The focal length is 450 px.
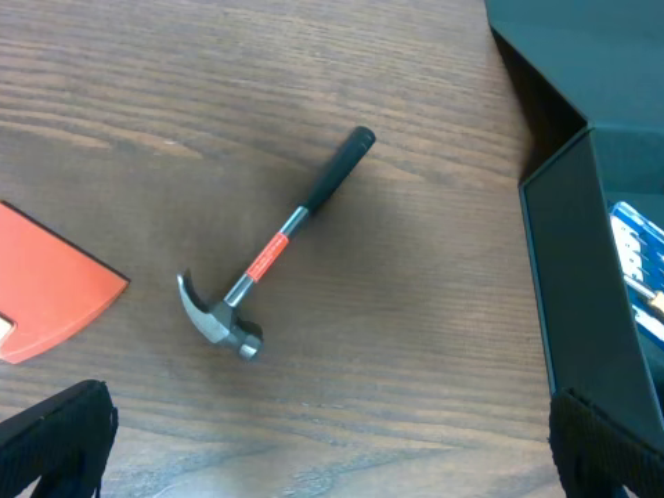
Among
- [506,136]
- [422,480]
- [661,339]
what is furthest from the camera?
[506,136]

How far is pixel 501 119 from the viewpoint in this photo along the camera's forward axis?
36.3 cm

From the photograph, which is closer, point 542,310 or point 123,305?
point 123,305

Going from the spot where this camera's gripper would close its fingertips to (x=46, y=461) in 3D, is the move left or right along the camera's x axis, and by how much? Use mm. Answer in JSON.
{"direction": "left", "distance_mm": 48}

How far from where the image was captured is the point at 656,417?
0.21 metres

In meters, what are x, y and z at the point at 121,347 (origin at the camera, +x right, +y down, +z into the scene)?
(-0.124, 0.058, 0.263)

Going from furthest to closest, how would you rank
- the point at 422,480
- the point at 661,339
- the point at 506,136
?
1. the point at 506,136
2. the point at 661,339
3. the point at 422,480

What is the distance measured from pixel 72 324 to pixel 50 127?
14.1 centimetres

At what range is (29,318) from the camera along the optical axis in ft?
0.82

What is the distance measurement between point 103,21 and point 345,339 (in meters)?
0.30

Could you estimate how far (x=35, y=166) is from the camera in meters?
0.29

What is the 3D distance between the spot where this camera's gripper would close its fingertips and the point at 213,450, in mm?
188

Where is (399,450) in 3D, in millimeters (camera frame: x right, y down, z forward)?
(40, 120, 266)

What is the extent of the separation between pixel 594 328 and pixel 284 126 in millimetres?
242

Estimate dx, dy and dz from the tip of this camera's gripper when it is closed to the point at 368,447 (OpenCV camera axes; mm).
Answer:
(22, 83, 169)

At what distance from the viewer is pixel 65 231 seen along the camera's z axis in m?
0.28

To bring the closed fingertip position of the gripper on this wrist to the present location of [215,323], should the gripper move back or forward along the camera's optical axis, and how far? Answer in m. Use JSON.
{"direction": "forward", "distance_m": 0.166}

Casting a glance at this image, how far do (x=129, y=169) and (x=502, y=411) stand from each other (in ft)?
0.95

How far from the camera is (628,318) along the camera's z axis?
23.1 centimetres

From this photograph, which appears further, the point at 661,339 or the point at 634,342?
the point at 661,339

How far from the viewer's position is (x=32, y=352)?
24.9cm

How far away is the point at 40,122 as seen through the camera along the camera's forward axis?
0.998 ft

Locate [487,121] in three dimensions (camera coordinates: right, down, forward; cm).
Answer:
(12.5, -10.3, 36.1)

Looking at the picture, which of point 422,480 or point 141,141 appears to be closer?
point 422,480

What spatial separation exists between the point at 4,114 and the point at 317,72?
0.22m

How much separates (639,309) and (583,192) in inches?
3.99

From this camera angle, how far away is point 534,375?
294 millimetres
